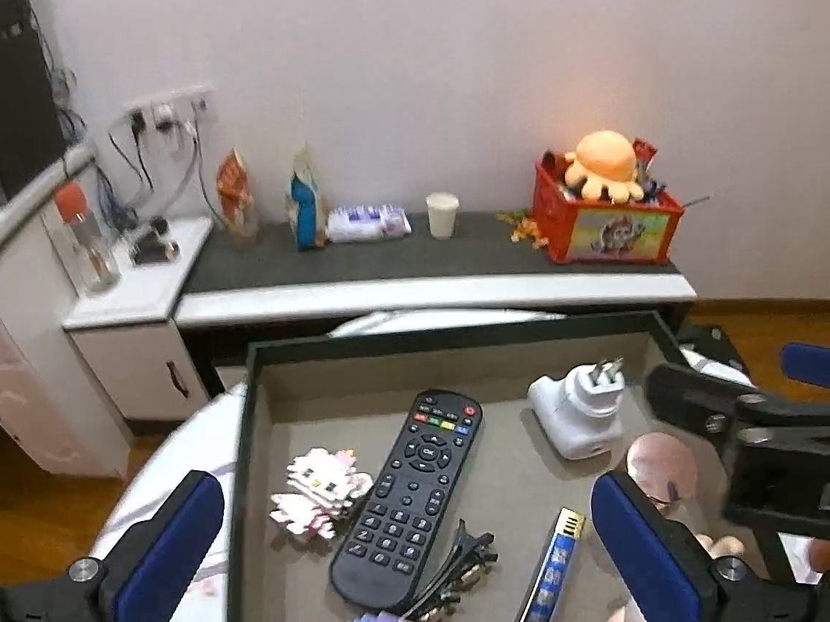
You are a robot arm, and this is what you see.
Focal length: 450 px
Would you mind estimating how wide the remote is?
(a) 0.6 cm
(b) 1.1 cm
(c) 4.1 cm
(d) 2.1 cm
c
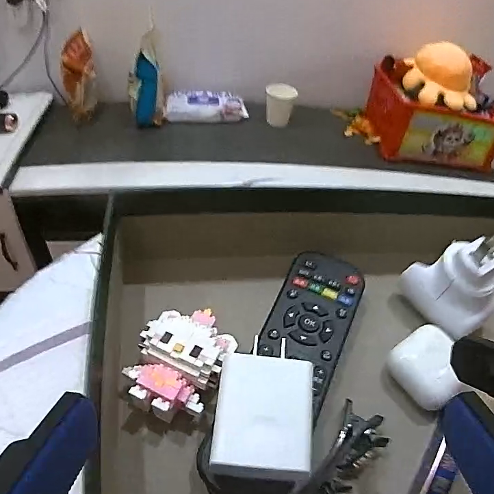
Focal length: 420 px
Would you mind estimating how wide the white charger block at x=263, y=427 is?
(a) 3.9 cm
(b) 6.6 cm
a
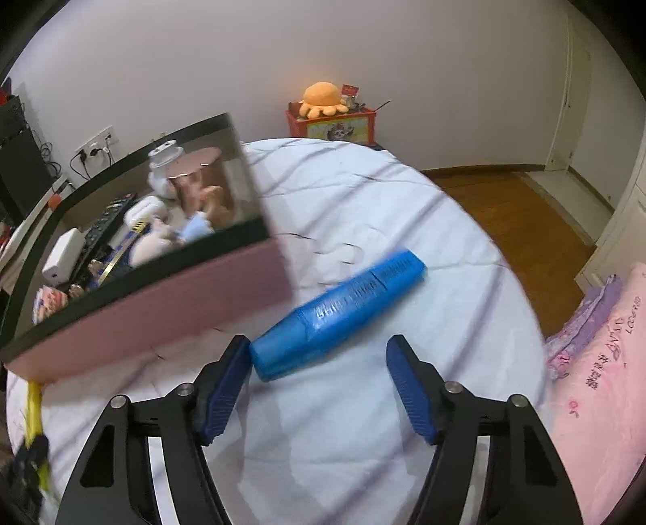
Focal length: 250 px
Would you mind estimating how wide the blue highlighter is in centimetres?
2.4 cm
